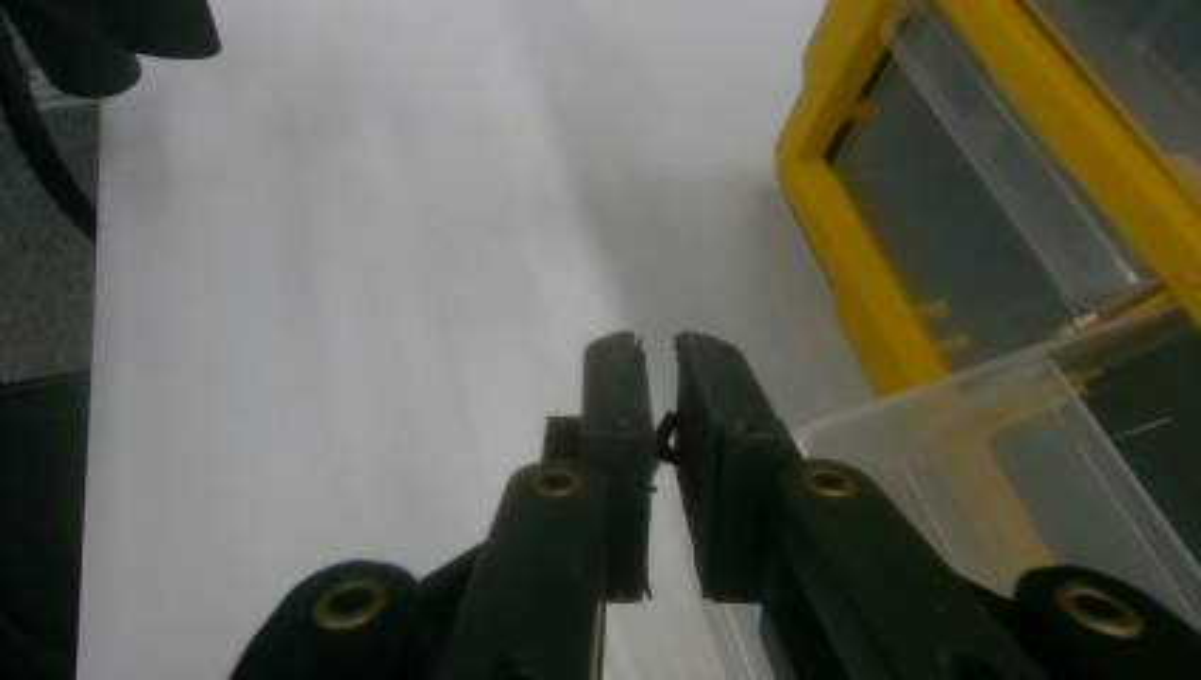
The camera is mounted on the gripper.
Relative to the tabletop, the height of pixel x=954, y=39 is 4.1 inches.
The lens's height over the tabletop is 8.6 inches.
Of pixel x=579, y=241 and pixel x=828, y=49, pixel x=828, y=49 is higher.
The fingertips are 4.6 inches off the tabletop.
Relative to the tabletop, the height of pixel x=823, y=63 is 2.6 inches.
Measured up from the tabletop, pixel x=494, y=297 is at 0.0 inches.
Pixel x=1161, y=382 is 1.4 inches above the tabletop.
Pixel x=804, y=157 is 1.1 inches above the tabletop.
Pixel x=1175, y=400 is 1.3 inches above the tabletop.
